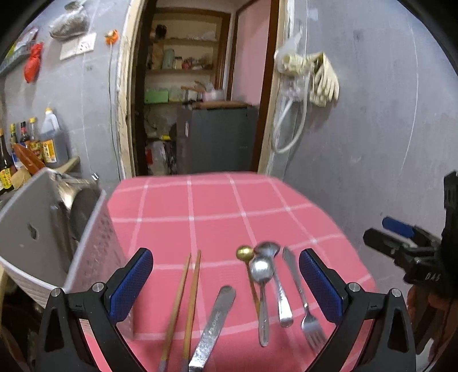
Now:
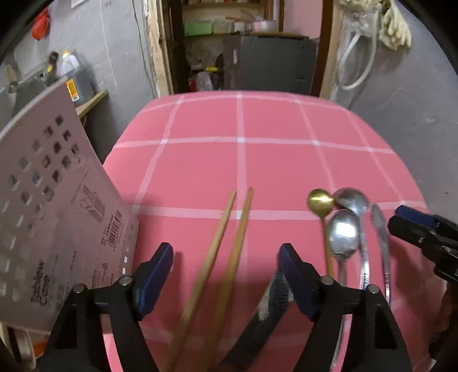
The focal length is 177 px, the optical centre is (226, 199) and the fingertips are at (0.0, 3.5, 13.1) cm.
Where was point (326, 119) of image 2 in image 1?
[253, 193]
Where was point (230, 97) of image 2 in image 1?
[182, 184]
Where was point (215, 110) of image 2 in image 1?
[172, 196]
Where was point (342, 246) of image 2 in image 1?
[260, 276]
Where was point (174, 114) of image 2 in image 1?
[143, 197]
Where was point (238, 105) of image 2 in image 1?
[188, 191]
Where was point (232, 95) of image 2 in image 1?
[184, 182]
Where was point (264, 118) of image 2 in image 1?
[207, 200]
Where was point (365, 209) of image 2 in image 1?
[277, 252]
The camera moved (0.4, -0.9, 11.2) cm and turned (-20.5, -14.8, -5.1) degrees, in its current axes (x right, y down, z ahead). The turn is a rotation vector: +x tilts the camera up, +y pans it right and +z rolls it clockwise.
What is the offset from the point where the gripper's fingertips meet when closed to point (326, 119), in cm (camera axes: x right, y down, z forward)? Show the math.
Match in image 1: (253, 193)
Lens distortion: too large to triangulate
Depth by eye ~ 23.6 cm
Right of the camera ~ 16.4 cm
Down from the camera ~ -13.2 cm
From the fingertips = (right, down, depth) - fingertips = (16.4, -13.2, 23.6) - (0.0, 3.5, 13.1) = (16.4, -16.7, 10.5) cm
Between the fingers? no
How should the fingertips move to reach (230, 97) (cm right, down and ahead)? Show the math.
Match in image 1: (182, 184)
Lens distortion: too large to triangulate
Depth by eye ~ 26.5 cm
Right of the camera ~ 0.7 cm
Down from the camera ~ -17.3 cm
From the fingertips = (right, down, depth) - fingertips = (0.7, -17.3, 26.5) - (0.0, 3.5, 13.1) = (0.7, -20.8, 13.4) cm
Between the fingers? no
